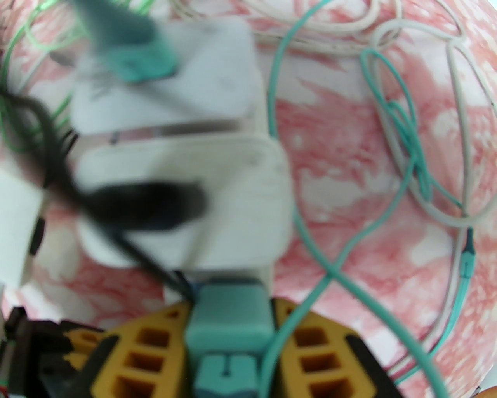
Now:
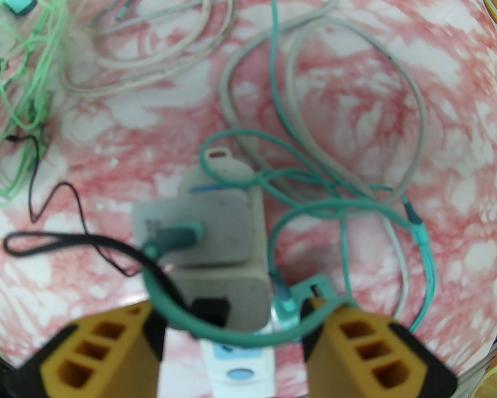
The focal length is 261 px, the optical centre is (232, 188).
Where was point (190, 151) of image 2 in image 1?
[350, 154]
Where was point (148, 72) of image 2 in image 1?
[307, 38]
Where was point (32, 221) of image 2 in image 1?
hidden
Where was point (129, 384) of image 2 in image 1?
on the gripper
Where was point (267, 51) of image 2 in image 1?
[423, 74]
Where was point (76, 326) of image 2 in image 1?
on the gripper
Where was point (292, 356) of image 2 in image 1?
hidden
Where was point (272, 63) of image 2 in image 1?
[427, 89]
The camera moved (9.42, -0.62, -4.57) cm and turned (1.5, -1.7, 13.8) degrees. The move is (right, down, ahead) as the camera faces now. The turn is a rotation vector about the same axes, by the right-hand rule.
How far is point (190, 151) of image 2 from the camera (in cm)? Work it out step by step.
Same point in image 1: (350, 154)
Lens distortion: too large to triangulate
Depth ≈ 18.1 cm
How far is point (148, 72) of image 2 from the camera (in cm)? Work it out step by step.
Same point in image 1: (307, 38)
Lens distortion: too large to triangulate
Depth ≈ 18.2 cm
